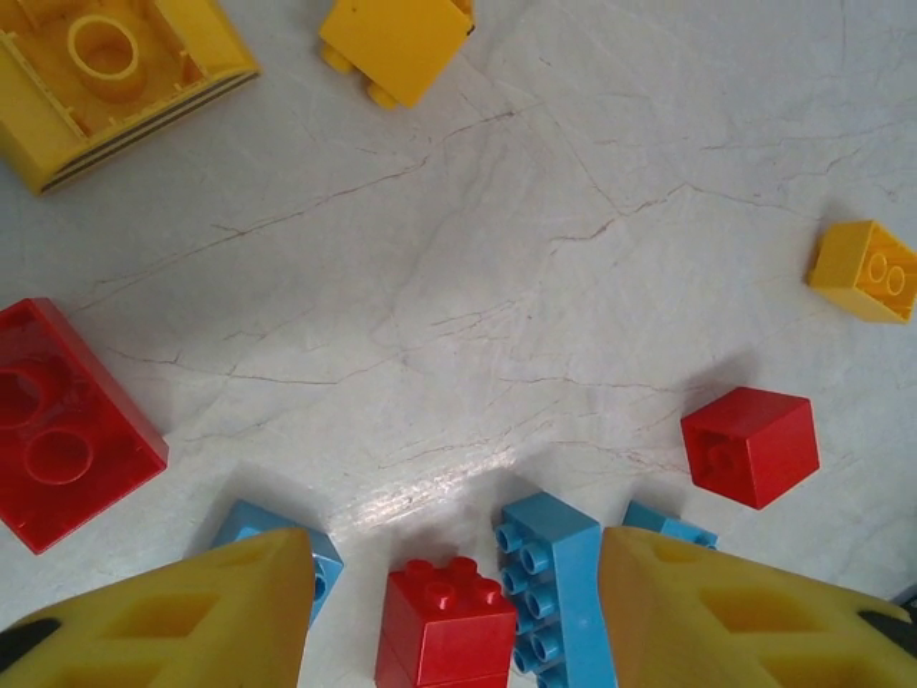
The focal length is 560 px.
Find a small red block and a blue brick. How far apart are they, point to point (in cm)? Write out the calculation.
Small red block: pixel (447, 628), depth ~ 16.0 cm
Blue brick: pixel (552, 574), depth ~ 17.7 cm
Gap across the image ~ 3.4 cm
Depth gap = 17.7 - 16.0 = 1.7 cm
Total distance = sqrt(gap across the image**2 + depth gap**2) = sqrt(3.4**2 + 1.7**2) = 3.8 cm
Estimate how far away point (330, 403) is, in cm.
17.2
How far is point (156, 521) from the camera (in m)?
0.154
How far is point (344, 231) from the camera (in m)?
0.168
